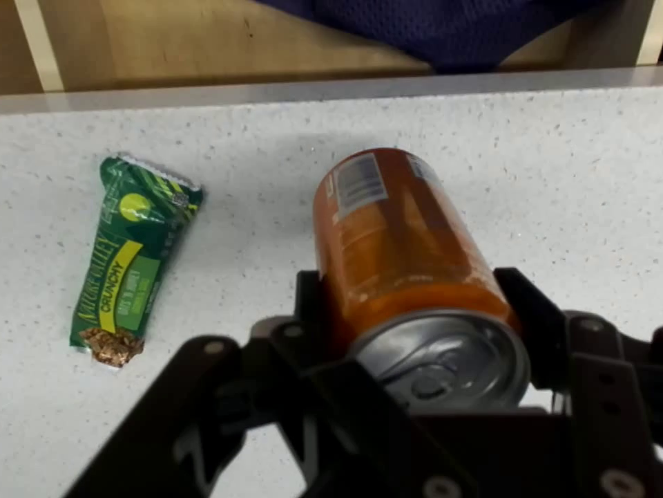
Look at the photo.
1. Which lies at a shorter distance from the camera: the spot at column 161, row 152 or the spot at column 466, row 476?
the spot at column 466, row 476
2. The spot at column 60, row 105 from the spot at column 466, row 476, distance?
26.4 cm
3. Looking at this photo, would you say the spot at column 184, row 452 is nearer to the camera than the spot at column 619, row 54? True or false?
true
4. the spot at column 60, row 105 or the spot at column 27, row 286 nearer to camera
the spot at column 60, row 105
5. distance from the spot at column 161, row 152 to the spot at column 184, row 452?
19.8 cm
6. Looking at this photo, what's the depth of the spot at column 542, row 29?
34.1 cm
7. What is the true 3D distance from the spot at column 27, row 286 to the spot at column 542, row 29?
36.4 cm
